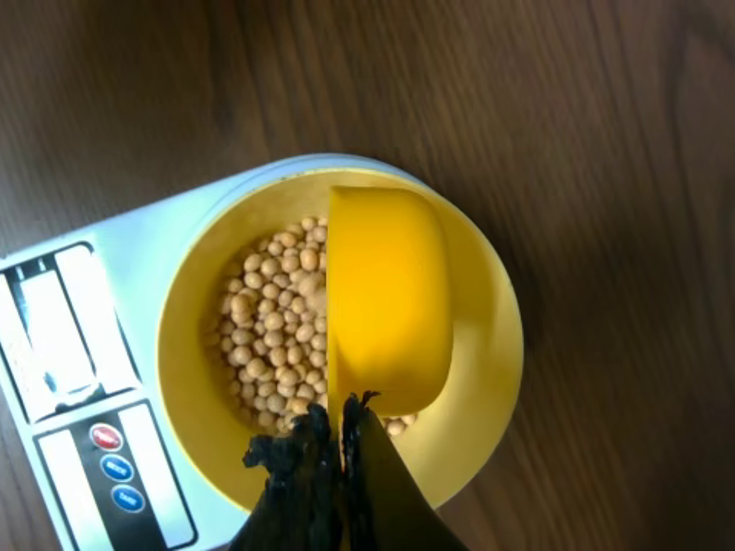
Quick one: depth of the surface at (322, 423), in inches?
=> approx. 3.5 in
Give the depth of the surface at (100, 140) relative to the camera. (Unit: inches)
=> approx. 8.7 in
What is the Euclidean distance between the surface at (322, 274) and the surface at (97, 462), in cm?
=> approx. 13.2 cm
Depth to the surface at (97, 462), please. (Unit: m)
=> approx. 0.207 m
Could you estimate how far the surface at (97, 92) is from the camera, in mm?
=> approx. 220 mm
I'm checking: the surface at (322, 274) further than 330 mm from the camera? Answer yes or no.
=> no
